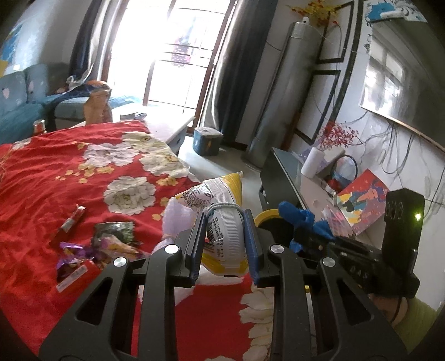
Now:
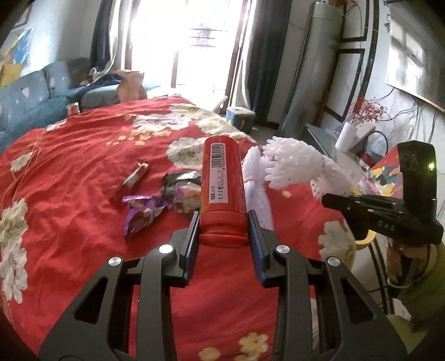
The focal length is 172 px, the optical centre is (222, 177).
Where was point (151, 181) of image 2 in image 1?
[85, 226]
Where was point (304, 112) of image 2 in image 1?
[273, 134]
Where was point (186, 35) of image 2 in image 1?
[162, 50]
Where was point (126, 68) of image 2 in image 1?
[102, 79]
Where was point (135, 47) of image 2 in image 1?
[113, 58]
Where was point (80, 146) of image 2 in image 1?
[35, 177]
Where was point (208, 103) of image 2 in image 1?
[173, 125]
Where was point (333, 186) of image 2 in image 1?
moved
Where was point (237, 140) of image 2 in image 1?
[176, 181]
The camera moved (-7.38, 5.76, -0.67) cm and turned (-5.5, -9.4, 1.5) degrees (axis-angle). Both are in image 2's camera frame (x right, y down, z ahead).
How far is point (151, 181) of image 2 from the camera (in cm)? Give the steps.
Same point in image 1: (85, 226)
Lens distortion: too large to triangulate
Depth by eye ≈ 25.2 cm
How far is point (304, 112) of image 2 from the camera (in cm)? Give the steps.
Same point in image 1: (273, 134)
Lens distortion: too large to triangulate
Depth by eye ≈ 161.7 cm
